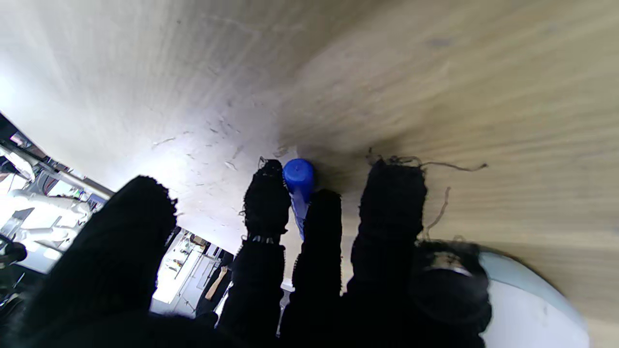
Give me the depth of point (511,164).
73 millimetres.
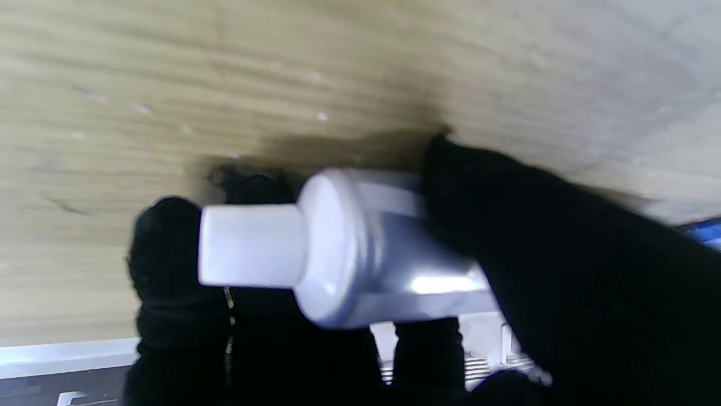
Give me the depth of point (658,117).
67 millimetres.
